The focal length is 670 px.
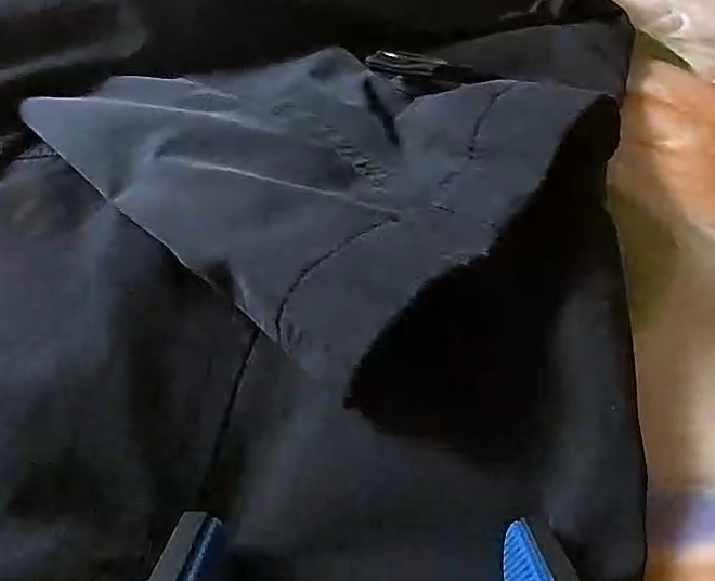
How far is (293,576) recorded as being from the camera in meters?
0.113

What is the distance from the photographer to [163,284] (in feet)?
0.512

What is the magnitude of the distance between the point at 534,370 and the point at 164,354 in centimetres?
7.9

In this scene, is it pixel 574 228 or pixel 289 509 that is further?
pixel 574 228

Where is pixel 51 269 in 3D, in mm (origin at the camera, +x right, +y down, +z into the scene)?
(-74, -6, 158)

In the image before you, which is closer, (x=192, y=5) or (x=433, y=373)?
(x=433, y=373)

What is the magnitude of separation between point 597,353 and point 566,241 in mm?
32

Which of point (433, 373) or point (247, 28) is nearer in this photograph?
point (433, 373)

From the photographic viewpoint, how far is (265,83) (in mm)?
216

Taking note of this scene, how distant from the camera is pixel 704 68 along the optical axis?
287mm

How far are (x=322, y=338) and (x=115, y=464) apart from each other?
4.6 cm

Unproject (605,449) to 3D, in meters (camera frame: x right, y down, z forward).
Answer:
(0.050, 0.031, 0.130)

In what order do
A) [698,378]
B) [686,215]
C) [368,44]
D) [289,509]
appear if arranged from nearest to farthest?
[289,509] → [698,378] → [686,215] → [368,44]

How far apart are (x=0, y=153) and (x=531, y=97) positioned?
0.162 metres

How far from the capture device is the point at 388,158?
0.178 metres

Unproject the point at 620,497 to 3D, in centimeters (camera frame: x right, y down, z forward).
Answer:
(5.1, 3.9, 12.4)

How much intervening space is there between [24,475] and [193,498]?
33 mm

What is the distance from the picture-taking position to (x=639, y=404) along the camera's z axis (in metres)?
0.149

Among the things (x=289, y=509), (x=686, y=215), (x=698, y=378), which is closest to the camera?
(x=289, y=509)

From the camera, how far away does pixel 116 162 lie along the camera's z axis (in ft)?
0.598

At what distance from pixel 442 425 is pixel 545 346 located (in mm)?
31

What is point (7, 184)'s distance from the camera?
18.7 cm

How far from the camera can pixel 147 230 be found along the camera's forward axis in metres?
0.165
